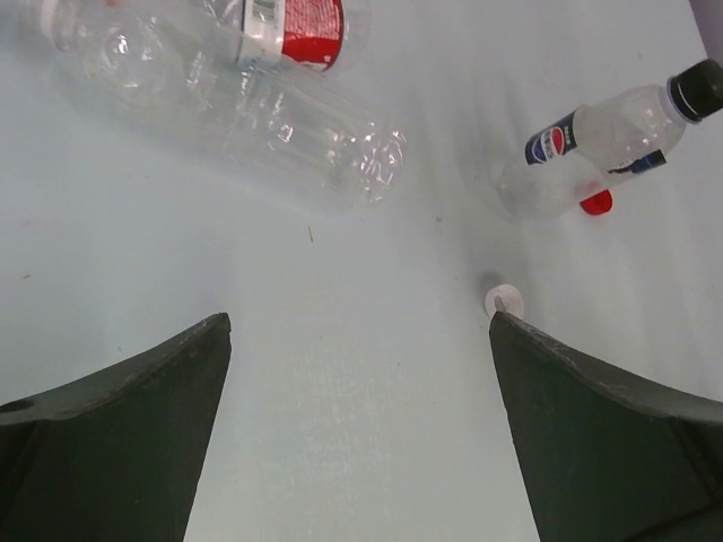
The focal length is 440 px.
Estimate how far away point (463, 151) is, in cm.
36.6
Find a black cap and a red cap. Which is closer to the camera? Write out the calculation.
Black cap: at (696, 89), depth ≈ 24.7 cm
Red cap: at (601, 206), depth ≈ 41.2 cm
Compare the depths: 24.7 < 41.2
Closer to the camera: black cap
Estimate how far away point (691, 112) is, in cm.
24.9
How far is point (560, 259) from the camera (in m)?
0.387
